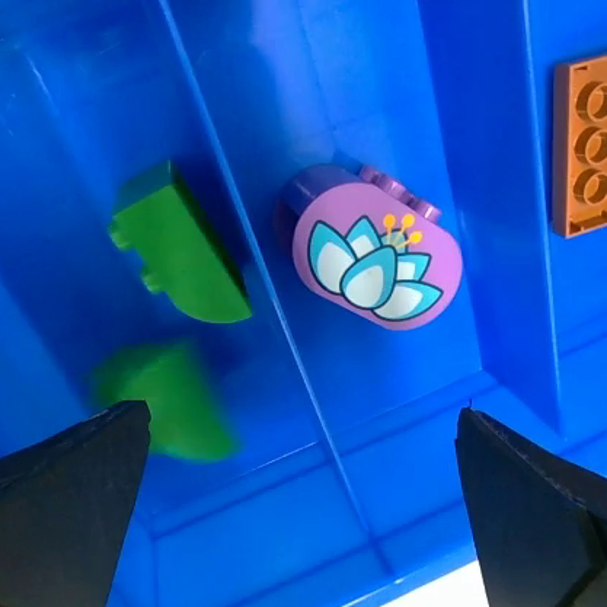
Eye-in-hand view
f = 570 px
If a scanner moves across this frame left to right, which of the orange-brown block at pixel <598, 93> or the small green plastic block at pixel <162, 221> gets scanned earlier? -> The small green plastic block.
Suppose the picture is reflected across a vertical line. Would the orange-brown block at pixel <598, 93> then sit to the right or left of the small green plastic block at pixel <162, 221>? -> Left.
